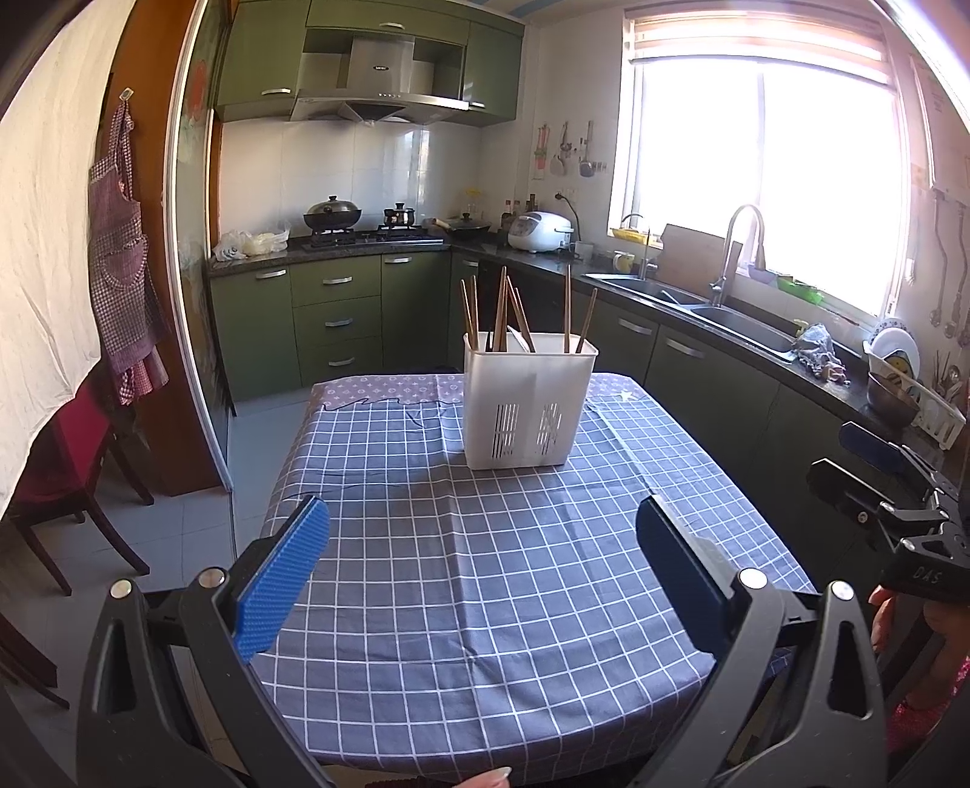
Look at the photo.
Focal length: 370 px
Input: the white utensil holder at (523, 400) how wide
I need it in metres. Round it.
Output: 0.14m
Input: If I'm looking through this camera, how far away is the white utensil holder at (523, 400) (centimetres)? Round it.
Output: 41cm
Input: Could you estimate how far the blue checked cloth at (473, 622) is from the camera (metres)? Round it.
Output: 0.27m
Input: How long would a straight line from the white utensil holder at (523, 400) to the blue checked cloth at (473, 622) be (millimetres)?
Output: 235mm
